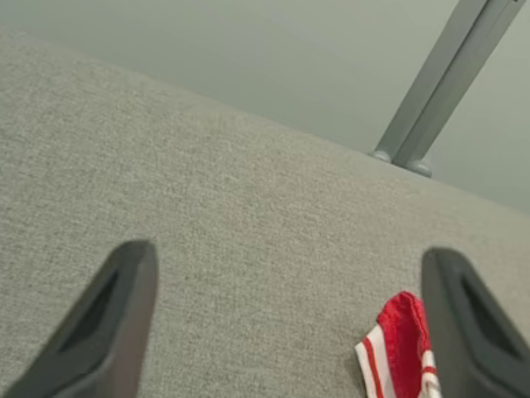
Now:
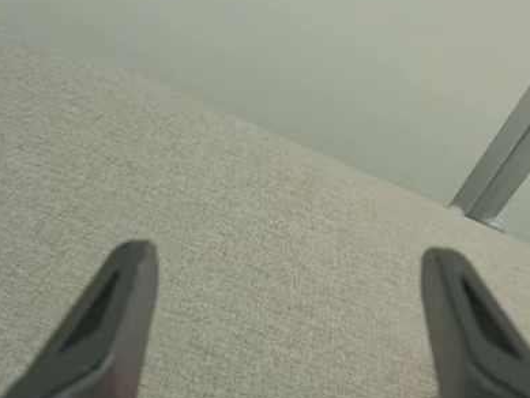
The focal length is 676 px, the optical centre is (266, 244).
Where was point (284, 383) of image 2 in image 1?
[181, 362]
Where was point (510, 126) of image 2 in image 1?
[429, 64]
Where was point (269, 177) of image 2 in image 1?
[167, 135]
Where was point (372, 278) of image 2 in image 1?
[281, 236]
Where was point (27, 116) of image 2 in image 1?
out of view
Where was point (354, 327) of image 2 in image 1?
[261, 292]
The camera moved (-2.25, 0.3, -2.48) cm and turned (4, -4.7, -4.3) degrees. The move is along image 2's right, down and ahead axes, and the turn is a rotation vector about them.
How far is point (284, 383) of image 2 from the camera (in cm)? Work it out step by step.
Match in image 1: (181, 362)
Lens distortion: small
Corrected for the turn = (181, 362) rotated by (-4, 4.7, 4.3) degrees = (226, 405)
Parallax in x = 226 - 284 = -58 px
Pixels from centre = 226 - 266 = -40 px
Depth = (focal length * move right - pixels from centre * move ahead) / parallax = (676 * (-2.25) - (-40) * (-2.48)) / (-58) = (-1521 - 99.2) / (-58) = -1620.2 / (-58) = 27.9 cm
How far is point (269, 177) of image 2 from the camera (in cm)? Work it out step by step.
Match in image 1: (167, 135)
Lens distortion: small
Corrected for the turn = (167, 135) rotated by (-4, 4.7, 4.3) degrees = (230, 179)
Parallax in x = 230 - 269 = -39 px
Pixels from centre = 230 - 266 = -36 px
Depth = (focal length * move right - pixels from centre * move ahead) / parallax = (676 * (-2.25) - (-36) * (-2.48)) / (-39) = (-1521 - 89.28) / (-39) = -1610.28 / (-39) = 41.3 cm
